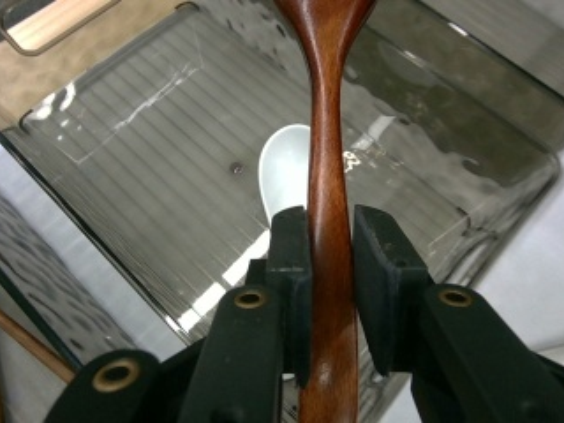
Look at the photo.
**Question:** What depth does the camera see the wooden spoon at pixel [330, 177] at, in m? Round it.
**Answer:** Roughly 0.10 metres from the viewpoint.

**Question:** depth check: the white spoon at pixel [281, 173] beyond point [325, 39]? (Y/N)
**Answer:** Y

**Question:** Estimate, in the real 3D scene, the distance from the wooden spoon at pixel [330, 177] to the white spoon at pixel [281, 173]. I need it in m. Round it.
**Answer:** Close to 0.12 metres.

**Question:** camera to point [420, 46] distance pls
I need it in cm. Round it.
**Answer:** That's 19 centimetres.

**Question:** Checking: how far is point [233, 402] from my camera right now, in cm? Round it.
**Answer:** Looks like 5 centimetres.

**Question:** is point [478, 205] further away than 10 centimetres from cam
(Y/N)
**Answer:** Y

